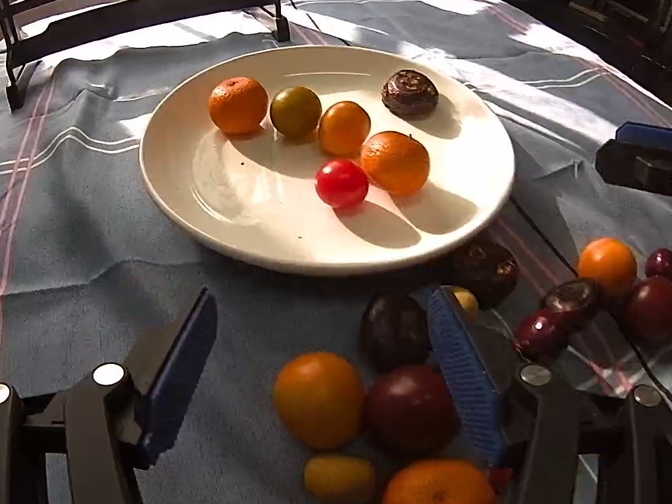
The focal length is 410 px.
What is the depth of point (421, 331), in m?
0.175
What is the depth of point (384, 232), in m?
0.239
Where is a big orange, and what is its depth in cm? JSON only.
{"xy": [394, 161], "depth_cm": 23.7}
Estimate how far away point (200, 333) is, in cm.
10.0
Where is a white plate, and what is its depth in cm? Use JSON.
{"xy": [194, 182], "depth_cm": 26.3}
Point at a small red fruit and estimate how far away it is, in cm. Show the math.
Position in the image: (340, 182)
Edge pixels: (323, 166), (361, 204)
Apparent size = √((361 - 323)² + (204 - 166)²) = 54 px
Physical size ≈ 3.2 cm
Distance = focal length × physical size / apparent size = 410 × 3.2 / 54 = 24.3 cm
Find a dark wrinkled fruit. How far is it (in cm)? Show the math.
Position in the image: (410, 93)
Edge pixels: (389, 76), (431, 114)
Apparent size = √((431 - 389)² + (114 - 76)²) = 57 px
Physical size ≈ 4.6 cm
Distance = focal length × physical size / apparent size = 410 × 4.6 / 57 = 33.1 cm
